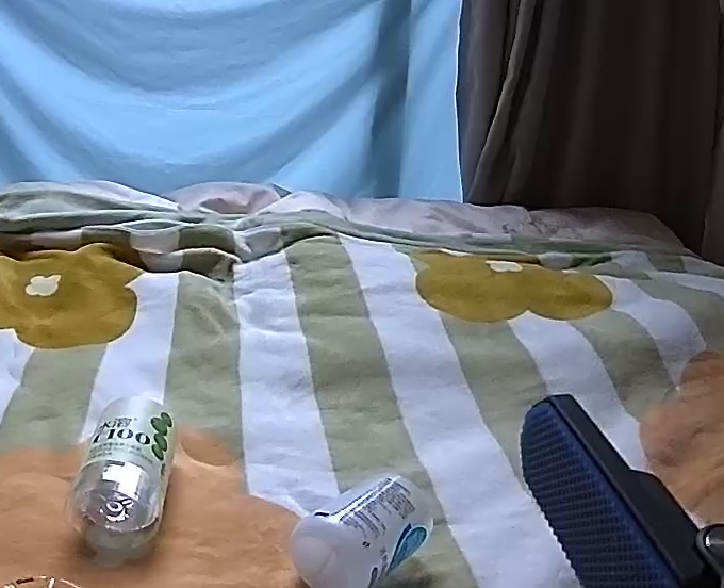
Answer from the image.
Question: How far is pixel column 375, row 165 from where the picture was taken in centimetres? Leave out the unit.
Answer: 137.4

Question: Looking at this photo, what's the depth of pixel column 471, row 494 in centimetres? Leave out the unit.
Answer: 49.3

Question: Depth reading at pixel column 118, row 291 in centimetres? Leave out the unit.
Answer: 71.8

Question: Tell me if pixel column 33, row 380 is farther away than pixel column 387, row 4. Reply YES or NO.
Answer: NO.

